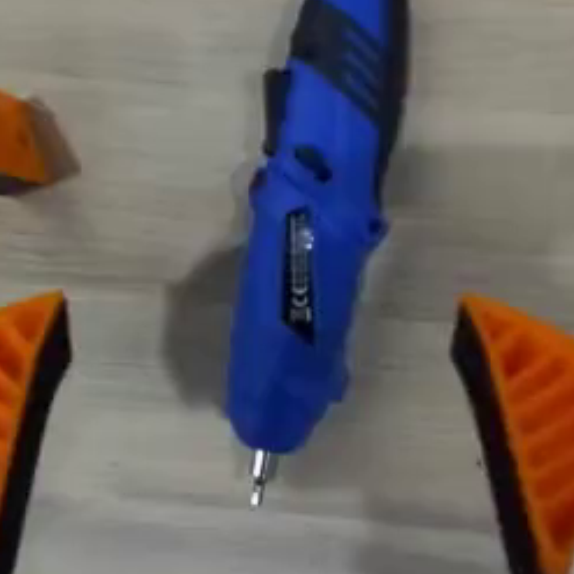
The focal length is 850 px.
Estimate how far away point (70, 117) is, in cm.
37.2
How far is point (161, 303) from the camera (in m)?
0.373
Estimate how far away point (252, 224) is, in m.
0.366
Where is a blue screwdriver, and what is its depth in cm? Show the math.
Location: (335, 94)
Opposite edges: (255, 214), (384, 233)
Span in pixels = √((384 − 255)² + (233 − 214)²) = 130 px
Real span ≈ 5.3 cm
Depth = focal length × real span ÷ span in pixels = 850 × 5.3 ÷ 130 = 34.7 cm
